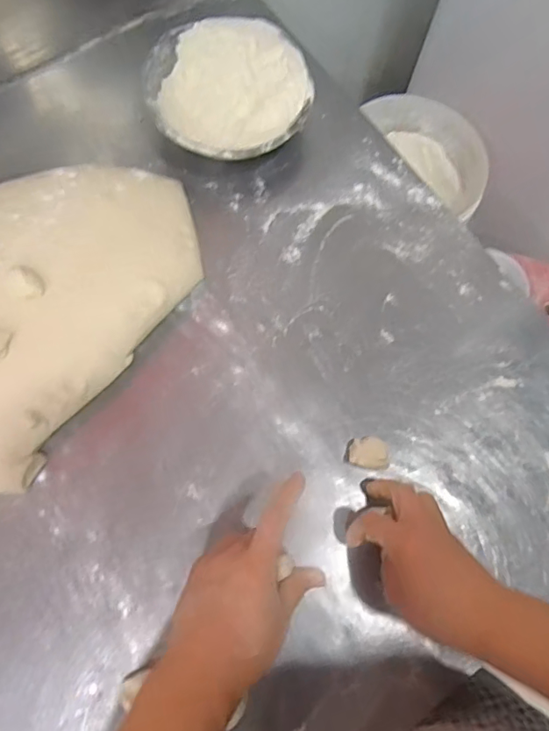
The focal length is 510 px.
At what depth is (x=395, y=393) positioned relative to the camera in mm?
513

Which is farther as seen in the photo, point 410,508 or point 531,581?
point 531,581

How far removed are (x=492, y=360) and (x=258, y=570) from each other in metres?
0.328

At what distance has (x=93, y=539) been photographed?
455 millimetres

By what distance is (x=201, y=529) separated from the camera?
464 millimetres

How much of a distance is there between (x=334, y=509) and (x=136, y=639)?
202 millimetres

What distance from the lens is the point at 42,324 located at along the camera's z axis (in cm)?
45.7

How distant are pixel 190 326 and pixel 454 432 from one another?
28.3cm

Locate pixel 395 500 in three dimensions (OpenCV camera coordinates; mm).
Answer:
(102, 113, 431)

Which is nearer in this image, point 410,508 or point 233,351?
point 410,508

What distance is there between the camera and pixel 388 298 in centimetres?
54.0

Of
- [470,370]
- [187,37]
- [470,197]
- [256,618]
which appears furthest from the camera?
[470,197]

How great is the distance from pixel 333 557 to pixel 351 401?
146 millimetres

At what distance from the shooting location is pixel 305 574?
1.269 feet

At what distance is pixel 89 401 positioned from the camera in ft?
1.541

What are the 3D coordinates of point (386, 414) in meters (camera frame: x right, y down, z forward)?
(0.111, 0.048, 0.507)

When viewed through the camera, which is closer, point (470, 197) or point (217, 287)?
point (217, 287)

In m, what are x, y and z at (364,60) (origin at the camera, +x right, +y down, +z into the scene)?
(0.178, -0.606, 1.014)

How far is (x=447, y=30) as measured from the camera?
866mm

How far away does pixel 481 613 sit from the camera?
1.168ft

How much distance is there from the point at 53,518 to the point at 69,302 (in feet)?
0.640

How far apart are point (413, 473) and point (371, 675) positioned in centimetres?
17.6

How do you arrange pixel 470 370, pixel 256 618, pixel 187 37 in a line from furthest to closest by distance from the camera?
pixel 187 37 → pixel 470 370 → pixel 256 618
